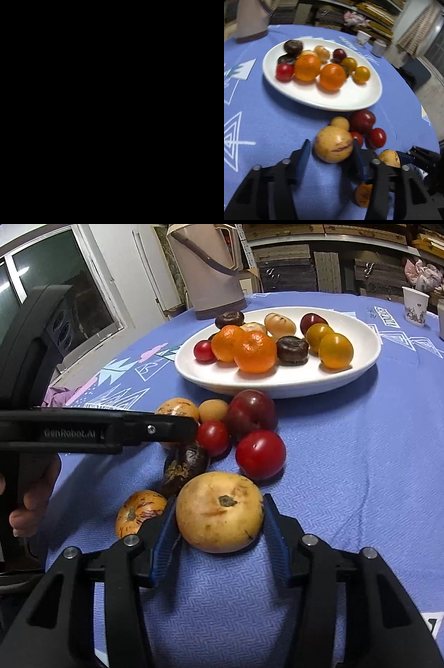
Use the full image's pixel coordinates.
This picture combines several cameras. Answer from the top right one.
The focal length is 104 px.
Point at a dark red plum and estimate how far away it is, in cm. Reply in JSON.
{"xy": [362, 120], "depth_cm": 13.9}
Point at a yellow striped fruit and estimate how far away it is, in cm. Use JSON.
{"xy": [332, 144], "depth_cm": 10.1}
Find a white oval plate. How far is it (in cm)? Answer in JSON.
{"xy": [348, 100], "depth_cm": 18.7}
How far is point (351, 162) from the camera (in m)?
0.135
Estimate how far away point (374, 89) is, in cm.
20.8
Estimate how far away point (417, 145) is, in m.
0.201
